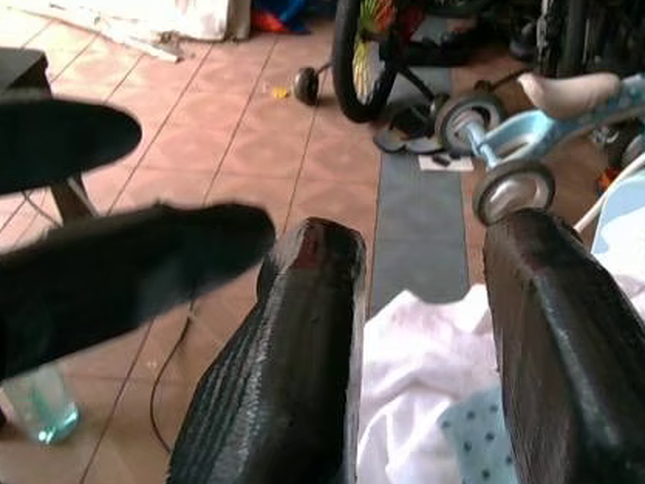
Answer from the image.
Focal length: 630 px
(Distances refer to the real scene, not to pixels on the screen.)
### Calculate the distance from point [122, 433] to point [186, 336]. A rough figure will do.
That's roughly 0.18 metres.

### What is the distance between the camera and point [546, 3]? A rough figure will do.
Somewhere near 1.41 metres.

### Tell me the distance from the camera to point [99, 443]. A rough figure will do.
I'd say 0.96 metres.

